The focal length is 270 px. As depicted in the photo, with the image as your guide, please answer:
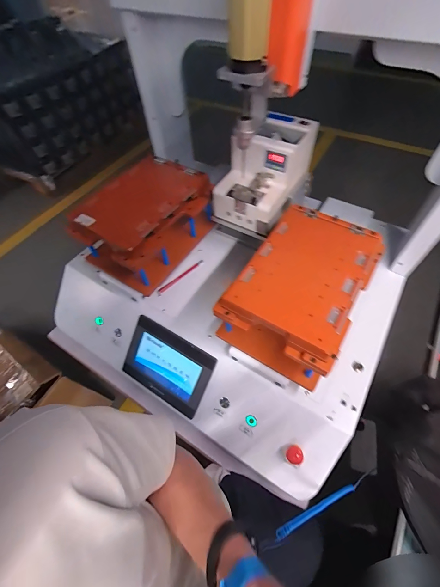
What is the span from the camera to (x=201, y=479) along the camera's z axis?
0.337 meters

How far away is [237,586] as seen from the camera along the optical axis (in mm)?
222

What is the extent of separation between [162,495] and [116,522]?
0.497 feet

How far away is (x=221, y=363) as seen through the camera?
1.746ft

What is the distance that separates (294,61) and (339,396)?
532 mm

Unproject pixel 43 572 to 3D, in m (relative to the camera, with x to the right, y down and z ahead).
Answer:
(-0.105, 0.165, 0.162)

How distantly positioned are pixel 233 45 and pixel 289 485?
680 mm

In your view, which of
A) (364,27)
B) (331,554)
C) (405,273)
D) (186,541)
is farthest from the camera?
(405,273)

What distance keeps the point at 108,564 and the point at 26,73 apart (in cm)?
218.1

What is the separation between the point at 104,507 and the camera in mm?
201

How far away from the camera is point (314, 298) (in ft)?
1.310

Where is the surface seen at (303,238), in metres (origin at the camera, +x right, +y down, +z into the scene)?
(0.142, -0.093, 0.464)

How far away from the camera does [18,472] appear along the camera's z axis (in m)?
0.166

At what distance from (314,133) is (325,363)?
1.476 ft

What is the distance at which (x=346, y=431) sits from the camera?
1.480 feet

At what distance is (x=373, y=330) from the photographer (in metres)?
0.547

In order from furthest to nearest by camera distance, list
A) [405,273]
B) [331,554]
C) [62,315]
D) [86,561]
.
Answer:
[62,315] > [405,273] > [331,554] > [86,561]

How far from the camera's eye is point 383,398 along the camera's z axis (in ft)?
1.667

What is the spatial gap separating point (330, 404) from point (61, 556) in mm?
418

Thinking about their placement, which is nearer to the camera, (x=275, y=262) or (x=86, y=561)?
(x=86, y=561)

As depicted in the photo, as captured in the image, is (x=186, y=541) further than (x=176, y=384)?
No

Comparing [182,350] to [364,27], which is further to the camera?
[182,350]

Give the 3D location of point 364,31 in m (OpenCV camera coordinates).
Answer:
(0.191, -0.346, 0.362)
